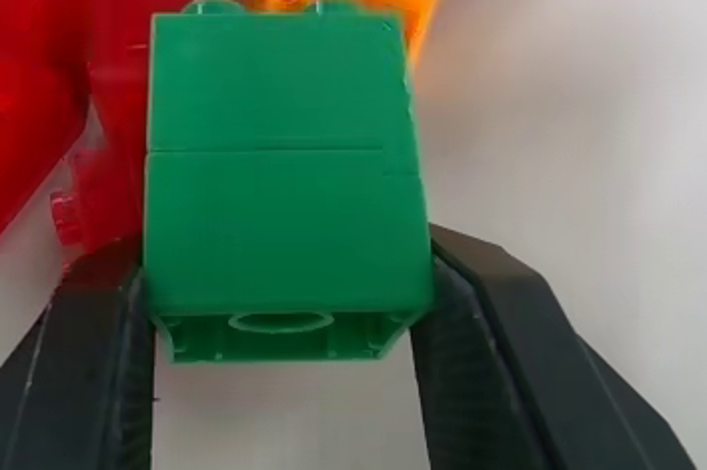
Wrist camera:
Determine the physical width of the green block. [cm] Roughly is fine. 3 centimetres
